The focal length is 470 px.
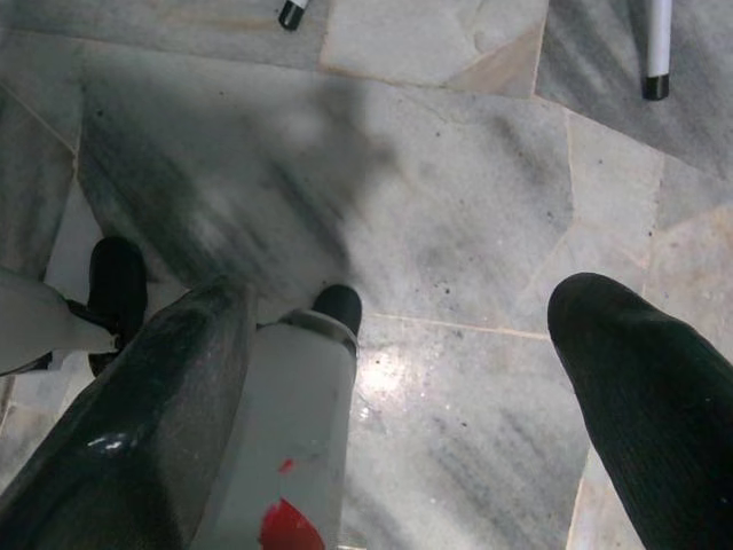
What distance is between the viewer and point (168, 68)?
634 mm

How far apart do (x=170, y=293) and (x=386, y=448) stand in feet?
1.189

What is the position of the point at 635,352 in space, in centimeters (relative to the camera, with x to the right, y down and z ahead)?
(4.2, 1.2, 7.2)

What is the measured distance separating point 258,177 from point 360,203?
0.473 ft

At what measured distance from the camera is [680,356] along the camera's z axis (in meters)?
0.067

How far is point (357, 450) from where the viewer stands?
2.056 feet

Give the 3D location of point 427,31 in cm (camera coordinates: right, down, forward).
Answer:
(8.6, -33.6, 63.7)

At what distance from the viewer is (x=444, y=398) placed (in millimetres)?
629

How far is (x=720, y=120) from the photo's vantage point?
64.8cm

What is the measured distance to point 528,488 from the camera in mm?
631

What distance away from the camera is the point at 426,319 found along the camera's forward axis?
2.067 ft

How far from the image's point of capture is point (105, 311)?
1.911ft

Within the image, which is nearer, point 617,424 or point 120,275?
point 617,424

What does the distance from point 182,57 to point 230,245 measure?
0.885ft

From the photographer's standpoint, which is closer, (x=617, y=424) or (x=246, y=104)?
(x=617, y=424)

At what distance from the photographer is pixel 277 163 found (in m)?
0.633

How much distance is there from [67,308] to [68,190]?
24.8 centimetres

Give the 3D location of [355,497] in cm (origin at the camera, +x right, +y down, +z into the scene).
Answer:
(-1.4, 30.4, 62.7)

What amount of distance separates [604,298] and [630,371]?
1.8 cm

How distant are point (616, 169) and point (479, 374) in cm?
34.6
